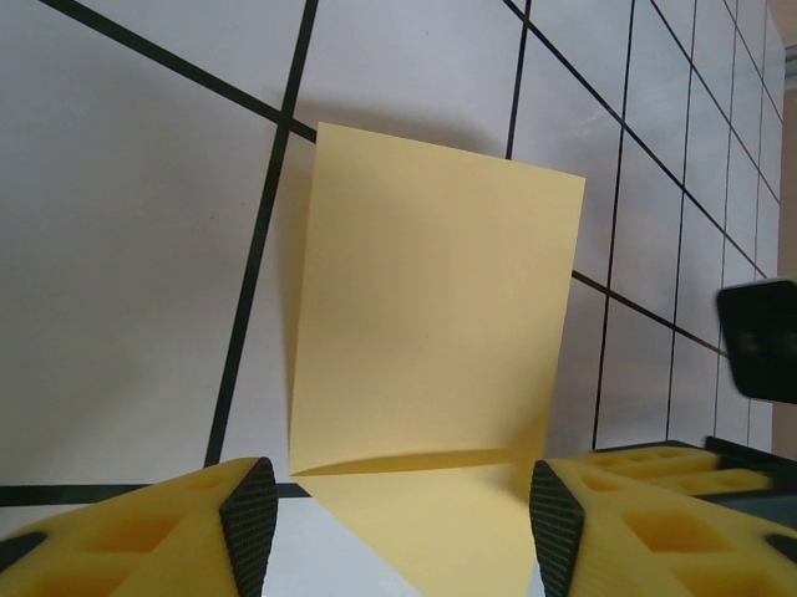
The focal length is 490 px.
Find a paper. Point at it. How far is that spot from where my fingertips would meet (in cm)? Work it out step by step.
Where the fingertips would meet: pixel (403, 480), depth ≈ 9.4 cm
Paper: pixel (441, 248), depth ≈ 14.7 cm
Forward = object depth - fingertip depth = 14.7 - 9.4 = 5.3 cm
Right of the fingertips ≈ 1.2 cm
Down from the fingertips ≈ -5.0 cm
Straight-line distance = sqrt(forward^2 + right^2 + down^2) = sqrt(5.3^2 + 1.2^2 + (-5.0)^2) = 7.4 cm
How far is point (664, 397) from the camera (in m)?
0.317
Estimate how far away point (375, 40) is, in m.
0.160
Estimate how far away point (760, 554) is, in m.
0.059
